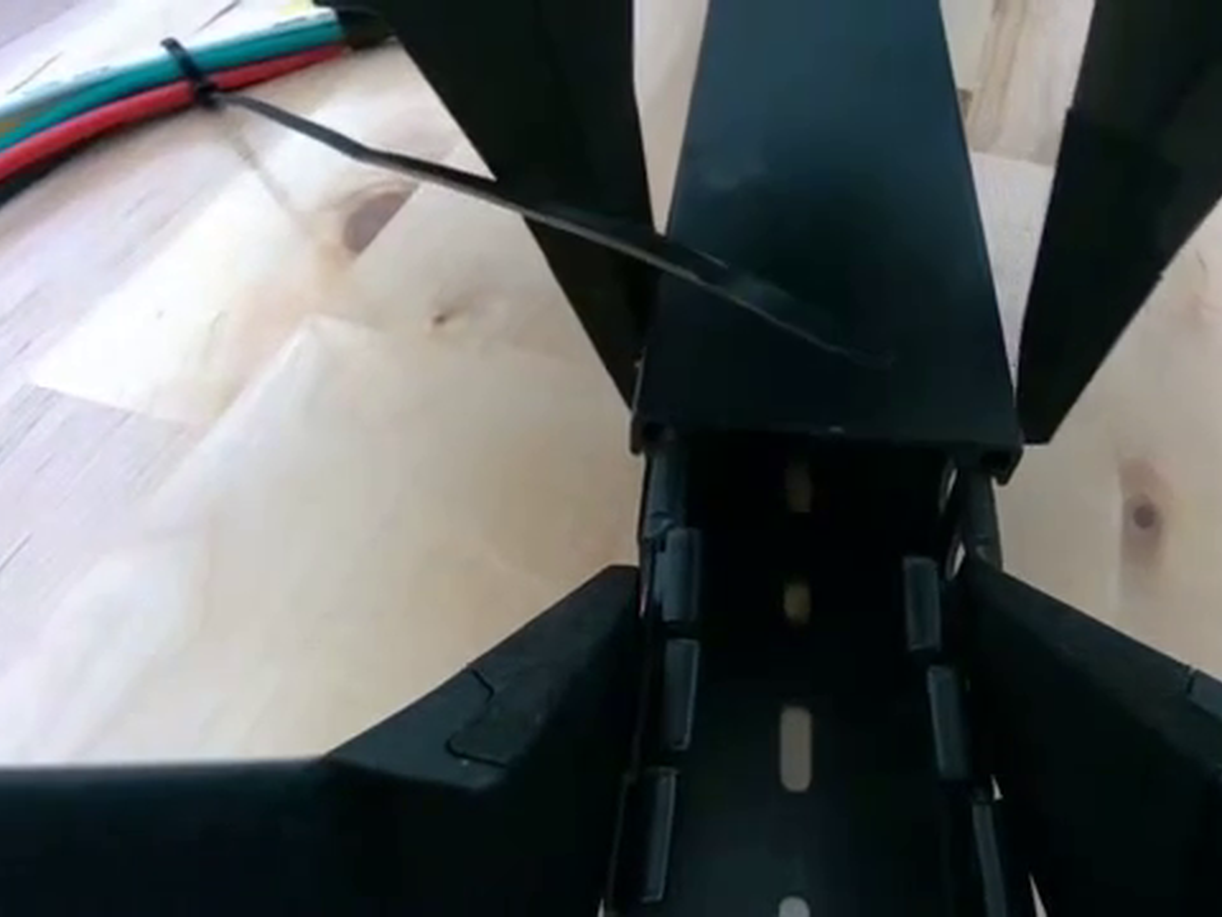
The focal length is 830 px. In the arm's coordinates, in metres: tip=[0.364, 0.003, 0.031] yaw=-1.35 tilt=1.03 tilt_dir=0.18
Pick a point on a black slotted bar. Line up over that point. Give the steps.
Black slotted bar: at (793, 739)
Going straight down, the gripper lands at: (810, 611)
Gap right in the picture ≈ -0.004 m
Gap up in the picture ≈ -0.021 m
Picture right, in the arm's axes = (cos(yaw), sin(yaw)) = (cos(-1.35), sin(-1.35)) = (0.219, -0.976)
Picture up, in the arm's axes = (-sin(yaw), cos(yaw)) = (0.976, 0.219)
Move = gap right × picture right + gap up × picture up = -0.004 × (0.219, -0.976) + (-0.021) × (0.976, 0.219) = (-0.021, -0.001) m
New position = tip + move = (0.364, 0.003) + (-0.021, -0.001) = (0.343, 0.002) m
Length of the move = √((-0.021)² + (-0.001)²) = 0.021 m
Already lined up (within 0.02 m)? 0.021 ≥ 0.02, so no
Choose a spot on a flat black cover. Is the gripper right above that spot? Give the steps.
Flat black cover: at (818, 230)
Going straight down, the gripper lands at: (810, 611)
Gap right in the picture ≈ 0.001 m
Gap up in the picture ≈ 0.051 m
Picture right, in the arm's axes = (cos(yaw), sin(yaw)) = (cos(-1.35), sin(-1.35)) = (0.219, -0.976)
Picture up, in the arm's axes = (-sin(yaw), cos(yaw)) = (0.976, 0.219)
Move = gap right × picture right + gap up × picture up = 0.001 × (0.219, -0.976) + 0.051 × (0.976, 0.219) = (0.050, 0.010) m
New position = tip + move = (0.364, 0.003) + (0.050, 0.010) = (0.414, 0.013) m
Length of the move = √(0.050² + 0.010²) = 0.051 m
Lined up (within 0.02 m)? 0.051 ≥ 0.02, so no
